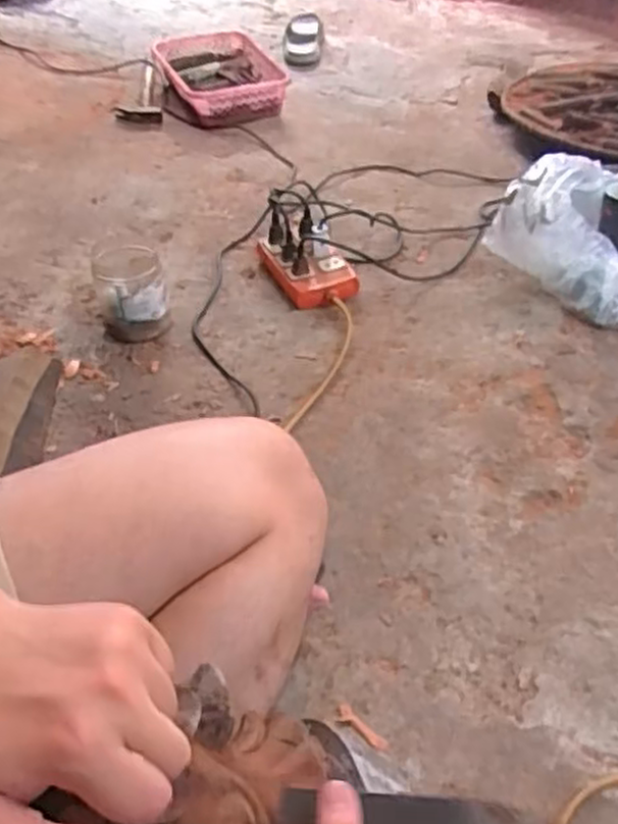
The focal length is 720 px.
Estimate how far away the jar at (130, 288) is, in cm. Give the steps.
Edges: (130, 244), (130, 343)
True size ≈ 13.9 cm
Size in pixels = 343 − 244 = 99 px
Distance = focal length × true size ÷ size in pixels = 720 × 13.9 ÷ 99 = 101.1 cm
